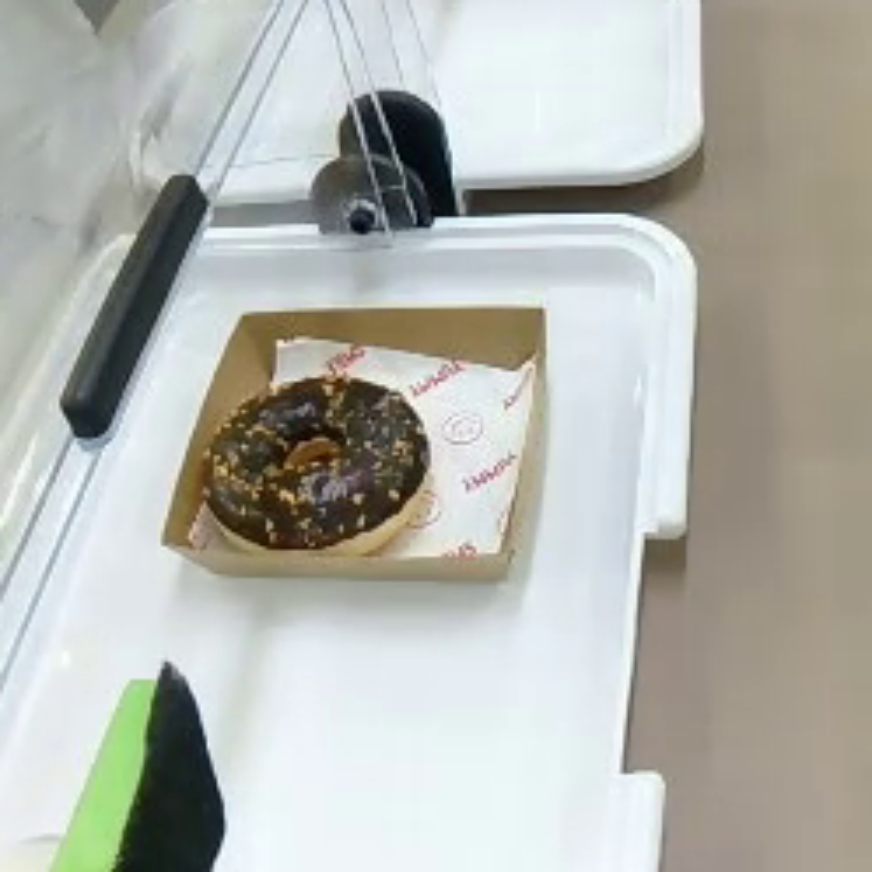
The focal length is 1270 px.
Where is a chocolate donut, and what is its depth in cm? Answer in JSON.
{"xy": [316, 464], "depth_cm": 51.0}
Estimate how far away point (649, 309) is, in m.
0.558
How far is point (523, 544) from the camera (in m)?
0.491
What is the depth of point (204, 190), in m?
0.393
